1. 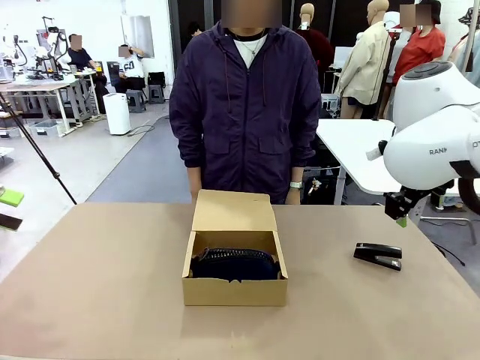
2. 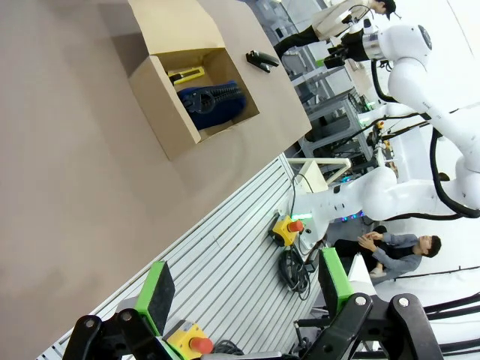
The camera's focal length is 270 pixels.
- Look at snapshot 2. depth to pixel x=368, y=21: 587 mm.
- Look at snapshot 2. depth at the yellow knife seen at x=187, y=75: 591 mm.
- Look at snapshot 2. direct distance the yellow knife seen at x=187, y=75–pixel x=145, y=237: 379 mm.
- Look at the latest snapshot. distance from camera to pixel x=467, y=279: 1897 mm.
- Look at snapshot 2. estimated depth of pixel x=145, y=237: 430 mm.
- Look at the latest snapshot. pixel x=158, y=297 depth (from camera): 111 mm.
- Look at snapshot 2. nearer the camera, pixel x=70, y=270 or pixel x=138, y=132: Pixel x=70, y=270.
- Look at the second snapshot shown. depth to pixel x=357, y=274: 1131 mm.
